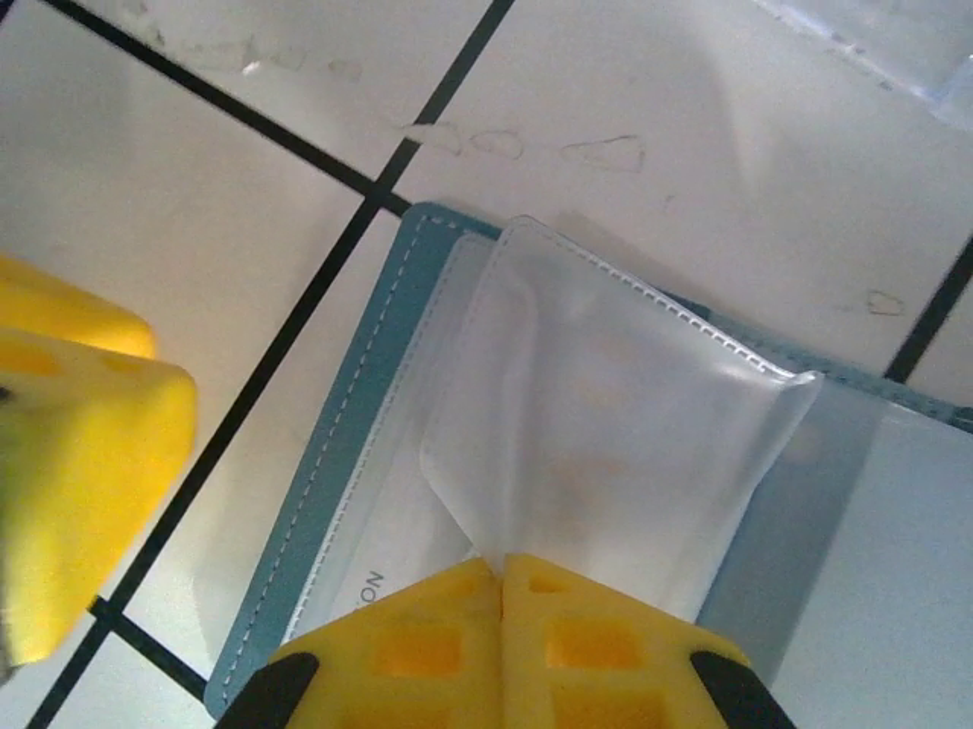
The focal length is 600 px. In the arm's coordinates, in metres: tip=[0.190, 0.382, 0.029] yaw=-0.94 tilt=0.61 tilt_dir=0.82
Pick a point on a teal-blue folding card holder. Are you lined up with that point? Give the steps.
Teal-blue folding card holder: at (341, 426)
Where the gripper would land if lowered straight down: (506, 579)
Error right in the image: about -0.031 m
Error up in the image: about 0.027 m
Image right, in the arm's axes = (cos(yaw), sin(yaw)) = (cos(-0.94), sin(-0.94)) = (0.590, -0.808)
Image up, in the arm's axes = (-sin(yaw), cos(yaw)) = (0.808, 0.590)
Move = error right * image right + error up * image up = -0.031 * (0.590, -0.808) + 0.027 * (0.808, 0.590) = (0.004, 0.041) m
Target = tip + move = (0.190, 0.382) + (0.004, 0.041) = (0.194, 0.423) m
Length of the move = sqrt(0.004^2 + 0.041^2) = 0.041 m
Lined up (within 0.02 m)? 0.041 >= 0.02, so no
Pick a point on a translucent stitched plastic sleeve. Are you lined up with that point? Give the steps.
Translucent stitched plastic sleeve: at (625, 412)
Where the gripper would land if lowered straight down: (506, 579)
Error right in the image: about 0.021 m
Error up in the image: about 0.028 m
Image right, in the arm's axes = (cos(yaw), sin(yaw)) = (cos(-0.94), sin(-0.94)) = (0.590, -0.808)
Image up, in the arm's axes = (-sin(yaw), cos(yaw)) = (0.808, 0.590)
Move = error right * image right + error up * image up = 0.021 * (0.590, -0.808) + 0.028 * (0.808, 0.590) = (0.035, 0.000) m
Target = tip + move = (0.190, 0.382) + (0.035, 0.000) = (0.225, 0.382) m
Length of the move = sqrt(0.035^2 + 0.000^2) = 0.035 m
Lined up (within 0.02 m)? 0.035 >= 0.02, so no
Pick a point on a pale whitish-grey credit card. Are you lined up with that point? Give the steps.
Pale whitish-grey credit card: at (388, 523)
Where the gripper would land if lowered straight down: (506, 579)
Error right in the image: about -0.022 m
Error up in the image: about 0.010 m
Image right, in the arm's axes = (cos(yaw), sin(yaw)) = (cos(-0.94), sin(-0.94)) = (0.590, -0.808)
Image up, in the arm's axes = (-sin(yaw), cos(yaw)) = (0.808, 0.590)
Move = error right * image right + error up * image up = -0.022 * (0.590, -0.808) + 0.010 * (0.808, 0.590) = (-0.005, 0.024) m
Target = tip + move = (0.190, 0.382) + (-0.005, 0.024) = (0.185, 0.406) m
Length of the move = sqrt((-0.005)^2 + 0.024^2) = 0.025 m
Lined up (within 0.02 m)? 0.025 >= 0.02, so no
